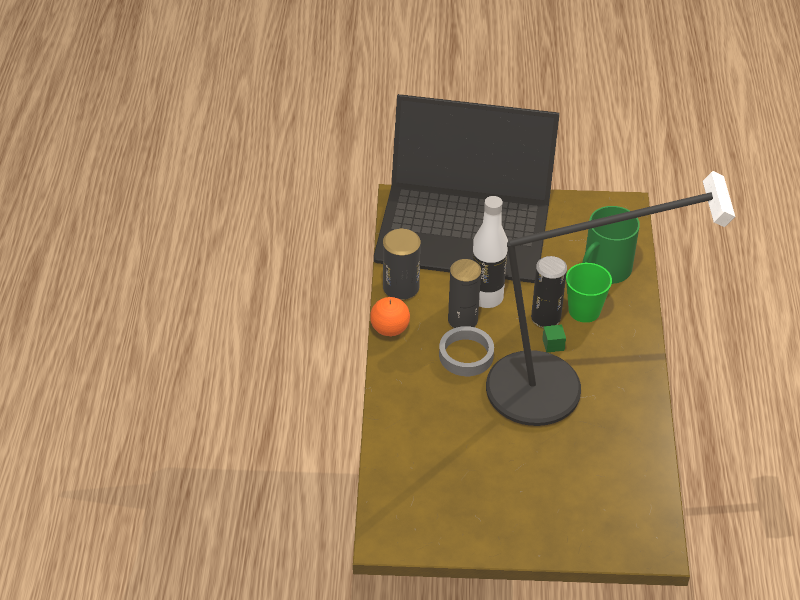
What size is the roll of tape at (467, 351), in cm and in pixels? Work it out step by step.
Physical size ≈ 9.3 cm
Endpoints: (439, 351), (493, 351)
Size in the image = 493 - 439 = 54 px
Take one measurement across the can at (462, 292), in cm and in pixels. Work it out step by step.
Physical size ≈ 5.2 cm
Endpoints: (449, 292), (479, 294)
Size in the image = √((479 - 449)² + (294 - 292)²) = 30 px
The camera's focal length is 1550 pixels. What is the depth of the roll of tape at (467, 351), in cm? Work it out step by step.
Depth = focal length × physical size / size in the image = 1550 × 9.3 / 54 = 266.9 cm
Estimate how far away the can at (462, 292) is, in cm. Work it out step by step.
Depth = focal length × physical size / size in the image = 1550 × 5.2 / 30 = 268.7 cm
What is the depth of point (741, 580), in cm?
310.9
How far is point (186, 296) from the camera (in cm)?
363.4
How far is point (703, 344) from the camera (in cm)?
354.5
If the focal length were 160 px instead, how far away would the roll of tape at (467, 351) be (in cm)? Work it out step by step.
Depth = focal length × physical size / size in the image = 160 × 9.3 / 54 = 27.6 cm
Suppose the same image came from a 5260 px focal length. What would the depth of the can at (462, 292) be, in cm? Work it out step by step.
Depth = focal length × physical size / size in the image = 5260 × 5.2 / 30 = 911.7 cm
